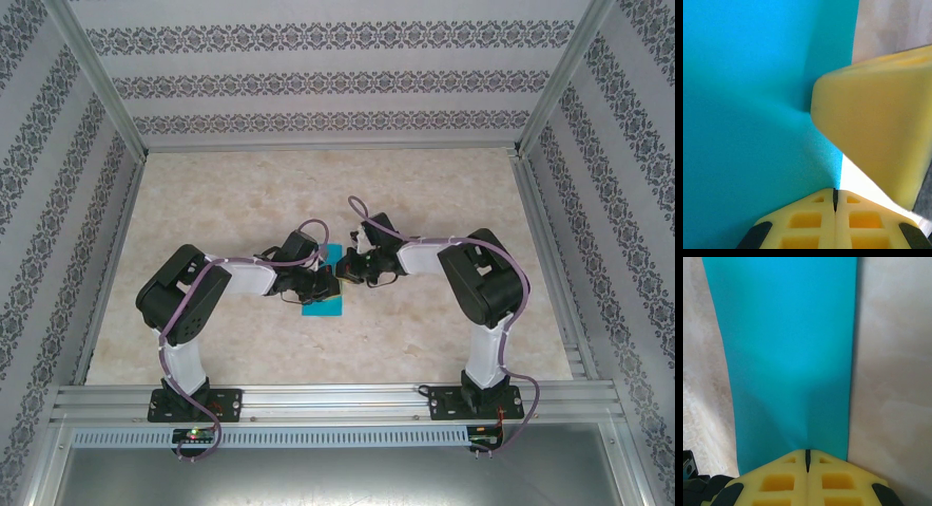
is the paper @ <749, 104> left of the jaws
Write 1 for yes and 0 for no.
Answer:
1
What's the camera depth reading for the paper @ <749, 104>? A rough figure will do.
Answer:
roughly 0.05 metres
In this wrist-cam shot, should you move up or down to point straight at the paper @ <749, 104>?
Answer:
up
